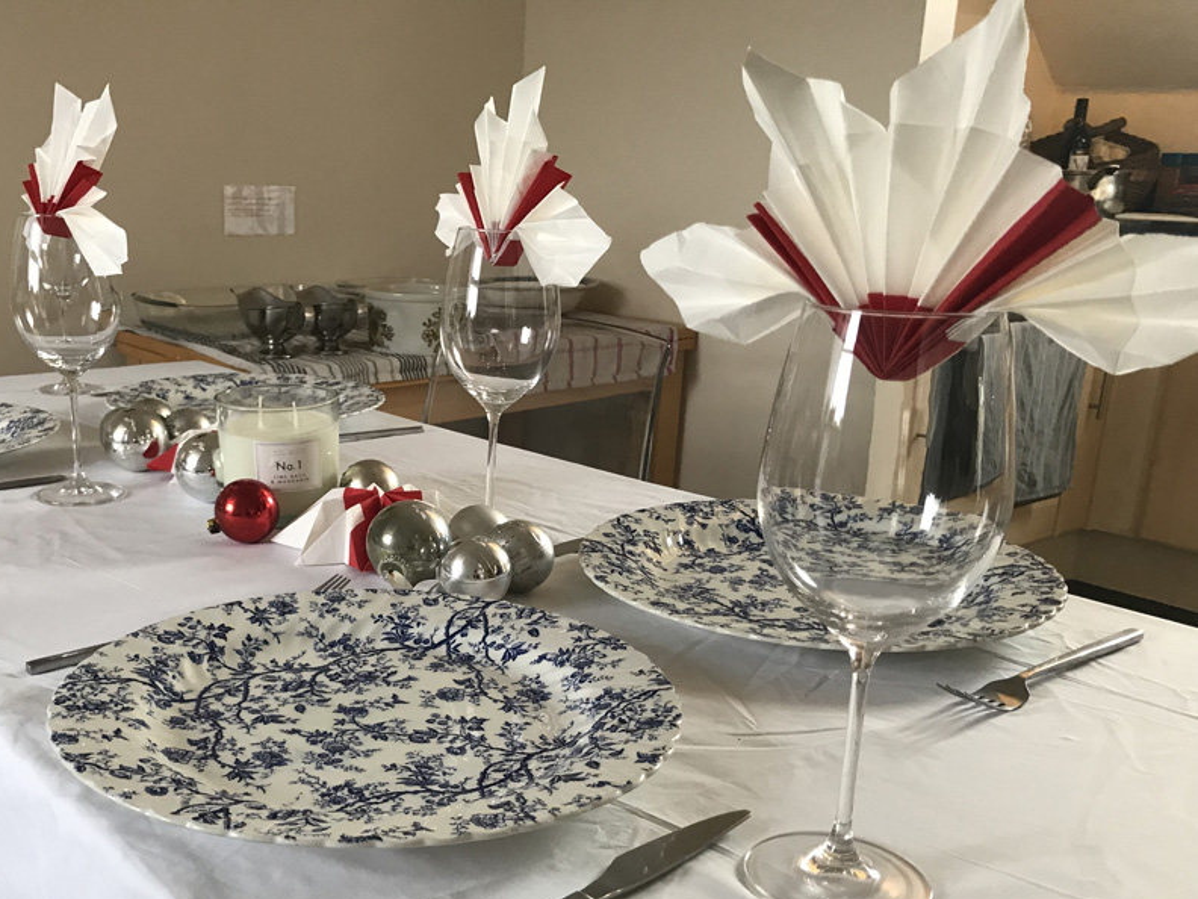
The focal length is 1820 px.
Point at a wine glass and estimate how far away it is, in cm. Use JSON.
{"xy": [878, 545], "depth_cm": 71.3}
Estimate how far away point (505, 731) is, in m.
0.869
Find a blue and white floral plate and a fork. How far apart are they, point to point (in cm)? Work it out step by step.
Blue and white floral plate: pixel (363, 716), depth ≈ 88.8 cm
Fork: pixel (88, 651), depth ≈ 97.0 cm
Gap across the image ≈ 15.3 cm
Depth gap = 97.0 - 88.8 = 8.2 cm
Straight-line distance = √(gap across the image² + depth gap²) = √(15.3² + 8.2²) = 17.4 cm
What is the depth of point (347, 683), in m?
0.920
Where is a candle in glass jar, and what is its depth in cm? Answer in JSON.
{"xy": [280, 441], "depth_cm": 118.6}
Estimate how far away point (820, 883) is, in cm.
76.2
